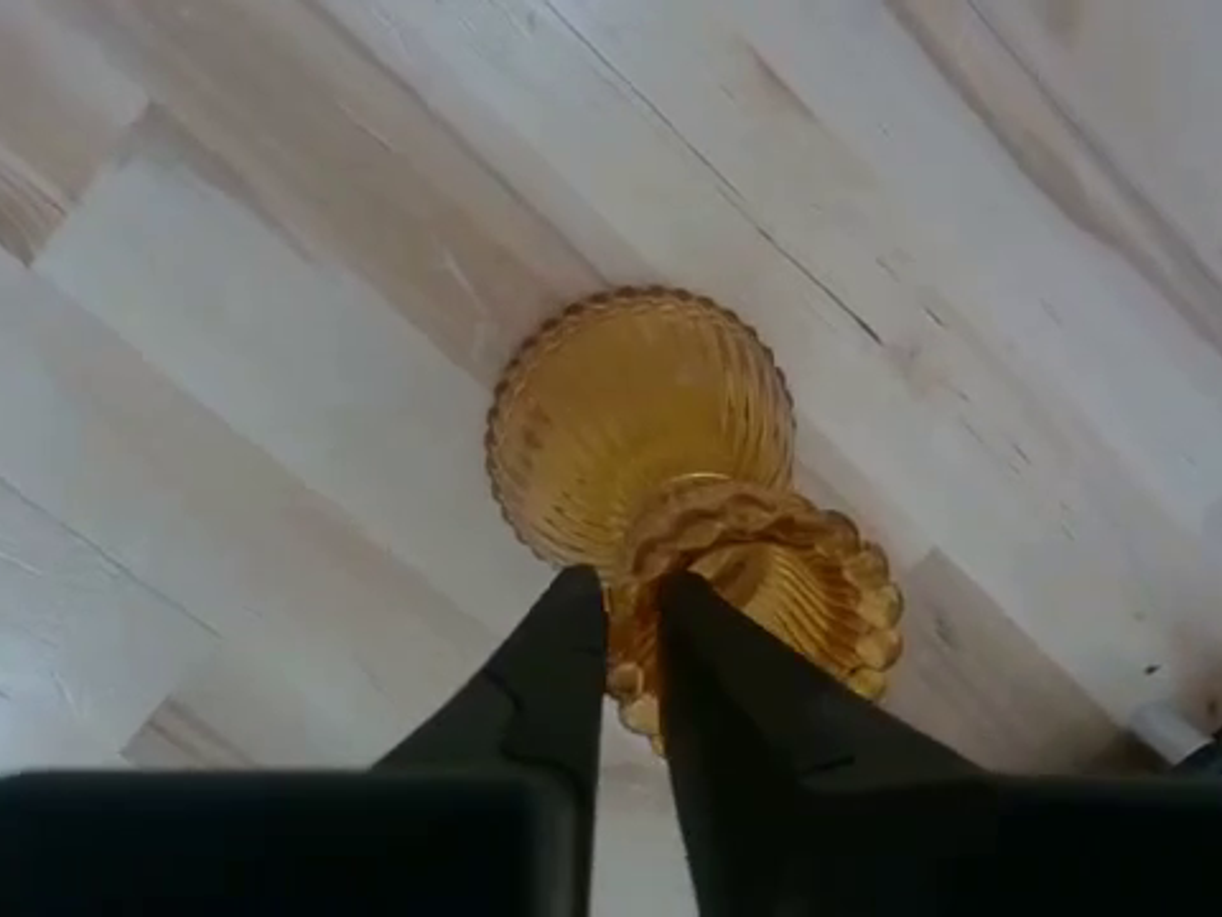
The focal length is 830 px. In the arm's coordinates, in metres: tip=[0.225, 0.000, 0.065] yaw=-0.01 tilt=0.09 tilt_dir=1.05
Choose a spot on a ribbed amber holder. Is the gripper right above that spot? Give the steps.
Ribbed amber holder: at (642, 406)
Spot straight below the gripper: (592, 475)
Gap right in the picture ≈ 0.010 m
Gap up in the picture ≈ 0.013 m
Picture right, in the arm's axes = (cos(yaw), sin(yaw)) = (cos(-0.01), sin(-0.01)) = (1.000, -0.010)
Picture up, in the arm's axes = (-sin(yaw), cos(yaw)) = (0.010, 1.000)
Move = gap right × picture right + gap up × picture up = 0.010 × (1.000, -0.010) + 0.013 × (0.010, 1.000) = (0.010, 0.013) m
New position = tip + move = (0.225, 0.000) + (0.010, 0.013) = (0.235, 0.013) m
Length of the move = √(0.010² + 0.013²) = 0.016 m
Lined up (within 0.02 m)? 0.016 < 0.02, so yes
